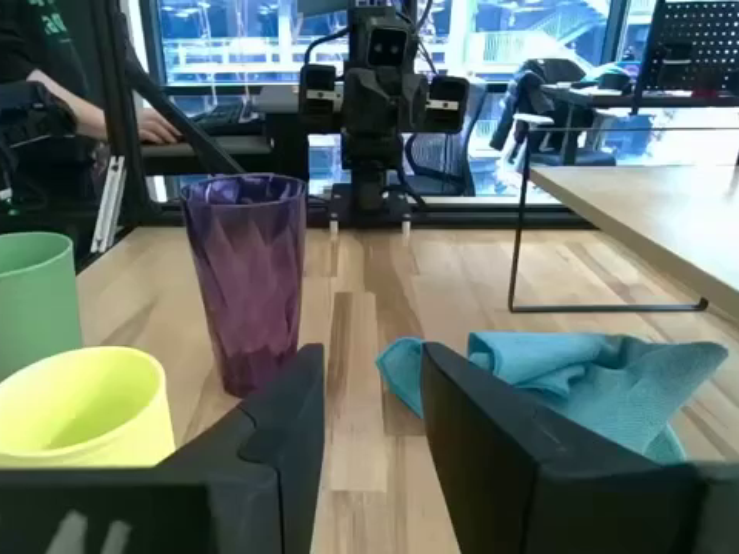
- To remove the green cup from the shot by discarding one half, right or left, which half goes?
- left
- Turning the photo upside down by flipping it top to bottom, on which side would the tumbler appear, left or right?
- left
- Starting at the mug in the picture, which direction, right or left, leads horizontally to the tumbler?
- right
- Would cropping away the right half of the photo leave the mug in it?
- yes
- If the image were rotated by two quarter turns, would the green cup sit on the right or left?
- right
